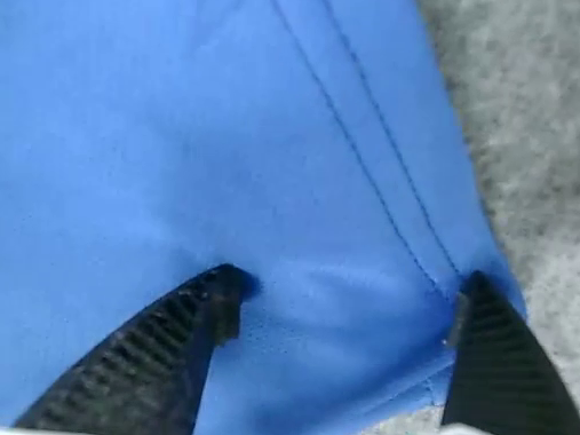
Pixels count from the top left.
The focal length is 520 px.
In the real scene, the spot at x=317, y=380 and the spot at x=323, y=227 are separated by 45 mm, point to point.
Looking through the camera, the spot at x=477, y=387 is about 89 mm away.
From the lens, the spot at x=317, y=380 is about 135 mm away.
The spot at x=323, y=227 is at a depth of 113 mm.
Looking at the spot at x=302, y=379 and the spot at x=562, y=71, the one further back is the spot at x=302, y=379.
